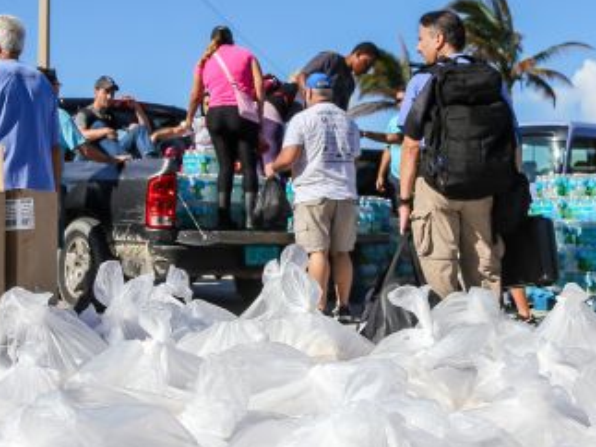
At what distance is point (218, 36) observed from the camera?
7.19 meters

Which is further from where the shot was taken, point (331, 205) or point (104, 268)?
point (331, 205)

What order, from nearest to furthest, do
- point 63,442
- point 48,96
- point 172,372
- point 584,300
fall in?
point 63,442, point 172,372, point 584,300, point 48,96

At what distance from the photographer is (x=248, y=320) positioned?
4077 mm

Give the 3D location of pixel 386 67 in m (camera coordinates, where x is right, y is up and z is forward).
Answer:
(2.23, 3.91, 27.10)

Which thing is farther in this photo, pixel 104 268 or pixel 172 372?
pixel 104 268

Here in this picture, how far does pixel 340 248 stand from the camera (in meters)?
6.12

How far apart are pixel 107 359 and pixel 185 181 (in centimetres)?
377

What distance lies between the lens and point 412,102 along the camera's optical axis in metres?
5.31

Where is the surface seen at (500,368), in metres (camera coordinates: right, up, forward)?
(0.62, -0.44, 3.26)

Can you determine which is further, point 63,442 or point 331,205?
point 331,205

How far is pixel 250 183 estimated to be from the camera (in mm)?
7367

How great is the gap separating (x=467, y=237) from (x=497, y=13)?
2340 centimetres

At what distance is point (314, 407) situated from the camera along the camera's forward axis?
3046mm

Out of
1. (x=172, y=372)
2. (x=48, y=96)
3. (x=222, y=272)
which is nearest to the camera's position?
(x=172, y=372)

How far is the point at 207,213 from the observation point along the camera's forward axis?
724 centimetres

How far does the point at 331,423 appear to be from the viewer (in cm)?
214

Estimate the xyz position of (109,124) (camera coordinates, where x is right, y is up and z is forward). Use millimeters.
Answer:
(-1603, 846, 9405)

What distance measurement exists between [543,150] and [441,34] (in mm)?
11593

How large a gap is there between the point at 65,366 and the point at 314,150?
8.20ft

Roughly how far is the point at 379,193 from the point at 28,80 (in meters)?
4.24

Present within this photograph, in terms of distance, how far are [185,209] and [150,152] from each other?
252cm

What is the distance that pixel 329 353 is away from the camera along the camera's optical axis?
396 cm
